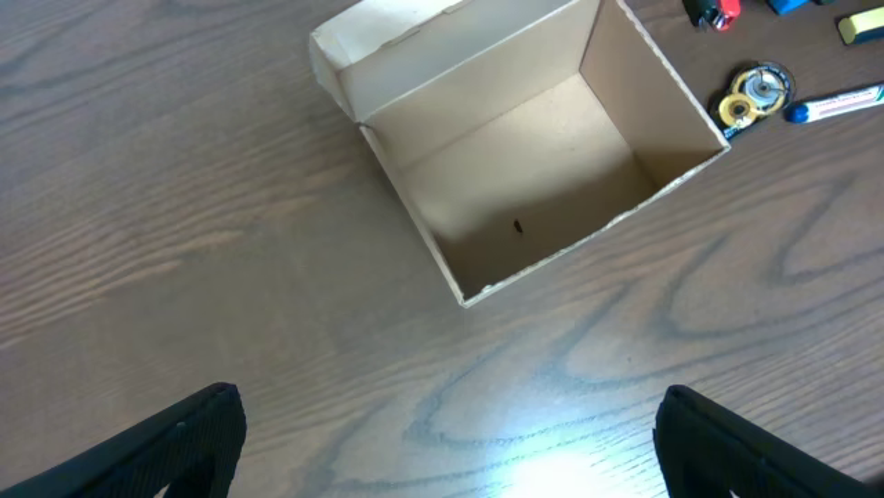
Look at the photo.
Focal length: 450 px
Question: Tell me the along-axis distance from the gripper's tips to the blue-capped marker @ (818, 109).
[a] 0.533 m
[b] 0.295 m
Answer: b

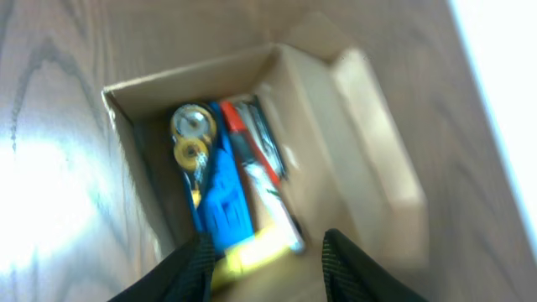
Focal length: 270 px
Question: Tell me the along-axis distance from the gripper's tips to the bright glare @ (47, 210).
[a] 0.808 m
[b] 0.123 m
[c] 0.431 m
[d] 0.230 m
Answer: b

